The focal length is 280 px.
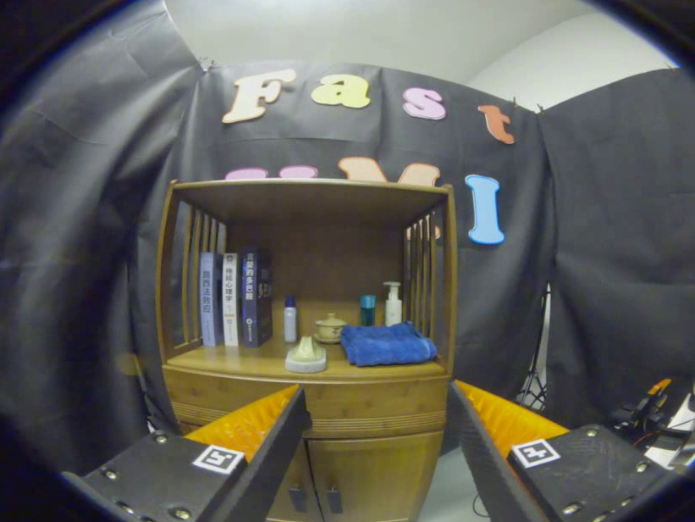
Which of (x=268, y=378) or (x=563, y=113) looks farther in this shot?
(x=563, y=113)

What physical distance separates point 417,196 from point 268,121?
786 millimetres

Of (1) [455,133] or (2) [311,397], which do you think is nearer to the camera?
(2) [311,397]

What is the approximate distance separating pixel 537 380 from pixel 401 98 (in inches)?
61.76

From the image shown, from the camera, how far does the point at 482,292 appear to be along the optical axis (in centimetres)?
87.4

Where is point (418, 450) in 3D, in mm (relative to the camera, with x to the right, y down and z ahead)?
(125, 411, 396)

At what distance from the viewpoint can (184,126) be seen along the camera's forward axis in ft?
2.777

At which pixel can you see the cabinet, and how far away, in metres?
[371,451], 0.388 metres

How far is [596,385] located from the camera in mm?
628

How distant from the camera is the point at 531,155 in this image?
98.0 centimetres

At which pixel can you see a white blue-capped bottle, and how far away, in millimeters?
[289,319], 688 millimeters

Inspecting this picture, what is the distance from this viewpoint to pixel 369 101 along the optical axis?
995 millimetres

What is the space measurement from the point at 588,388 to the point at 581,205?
0.868m

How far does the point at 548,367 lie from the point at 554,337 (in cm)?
15.7

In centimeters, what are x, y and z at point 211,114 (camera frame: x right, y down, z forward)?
(-59.6, -72.1, 91.4)

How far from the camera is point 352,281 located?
804 millimetres

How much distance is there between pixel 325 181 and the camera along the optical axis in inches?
19.17

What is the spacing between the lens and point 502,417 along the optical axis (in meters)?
0.085

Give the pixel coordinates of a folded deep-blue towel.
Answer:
(388, 344)

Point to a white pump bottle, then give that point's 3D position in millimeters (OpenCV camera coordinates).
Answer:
(393, 305), at (120, 134, 715)

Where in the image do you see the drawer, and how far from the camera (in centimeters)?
[371, 402], 40.0 centimeters

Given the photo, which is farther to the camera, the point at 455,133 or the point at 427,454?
the point at 455,133
